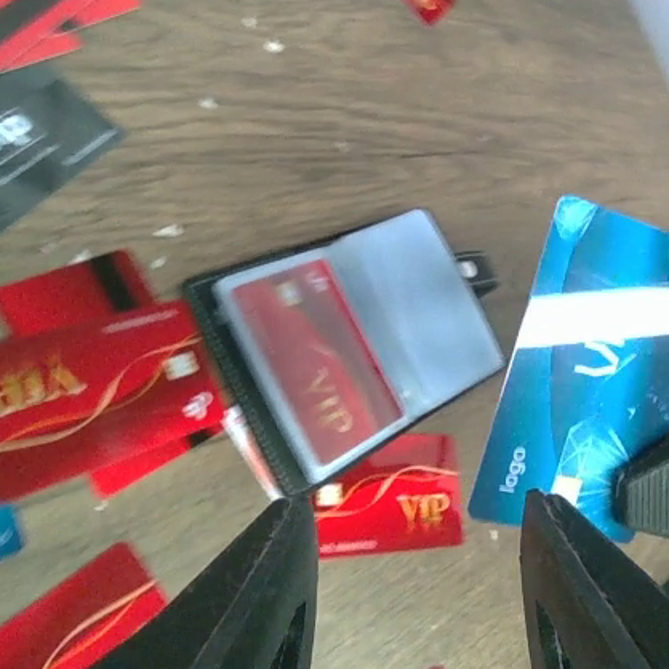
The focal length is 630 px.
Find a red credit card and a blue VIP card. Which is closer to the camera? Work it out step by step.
Red credit card: pixel (69, 402), depth ≈ 22.5 cm
Blue VIP card: pixel (621, 292), depth ≈ 16.3 cm
Compare the depths: 16.3 < 22.5
Closer: blue VIP card
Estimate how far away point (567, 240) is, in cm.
15.9
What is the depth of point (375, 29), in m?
0.403
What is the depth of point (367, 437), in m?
0.283
